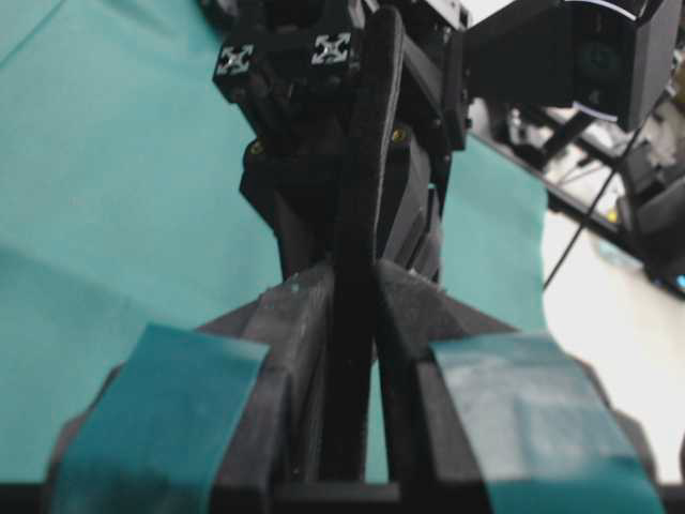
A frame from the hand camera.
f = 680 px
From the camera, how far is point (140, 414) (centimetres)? 7.2 centimetres.
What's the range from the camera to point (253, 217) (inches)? 17.0 inches.
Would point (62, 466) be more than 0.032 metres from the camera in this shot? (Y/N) Y.
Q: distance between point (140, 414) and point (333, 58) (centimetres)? 13.6 centimetres.
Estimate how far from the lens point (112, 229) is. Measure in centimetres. 36.5 centimetres.
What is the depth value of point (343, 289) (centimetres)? 15.5 centimetres.
